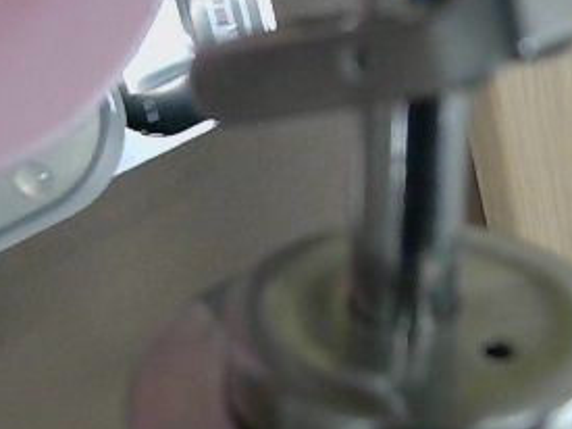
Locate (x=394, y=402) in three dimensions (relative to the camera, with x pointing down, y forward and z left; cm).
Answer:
(2.5, 12.7, -1.4)

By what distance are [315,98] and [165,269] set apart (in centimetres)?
16.2

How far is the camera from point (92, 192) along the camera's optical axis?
0.21m

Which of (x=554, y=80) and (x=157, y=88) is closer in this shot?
(x=157, y=88)

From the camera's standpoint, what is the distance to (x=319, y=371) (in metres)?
0.13

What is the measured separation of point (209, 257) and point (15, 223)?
86 mm

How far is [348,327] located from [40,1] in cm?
6.3

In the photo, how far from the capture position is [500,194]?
33.5 cm

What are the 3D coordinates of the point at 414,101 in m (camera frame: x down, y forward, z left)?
(-0.014, 0.123, -0.016)

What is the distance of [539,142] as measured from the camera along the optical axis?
13.02 inches

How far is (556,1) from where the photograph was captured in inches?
4.44

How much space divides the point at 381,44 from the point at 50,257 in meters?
0.16

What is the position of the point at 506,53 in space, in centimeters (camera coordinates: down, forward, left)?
(-1.9, 11.3, -2.6)

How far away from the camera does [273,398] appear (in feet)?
0.43

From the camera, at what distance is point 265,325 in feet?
0.47

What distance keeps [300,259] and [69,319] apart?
125mm

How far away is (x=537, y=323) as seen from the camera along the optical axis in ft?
0.48

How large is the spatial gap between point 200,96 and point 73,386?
159mm

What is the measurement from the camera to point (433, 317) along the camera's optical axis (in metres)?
0.14
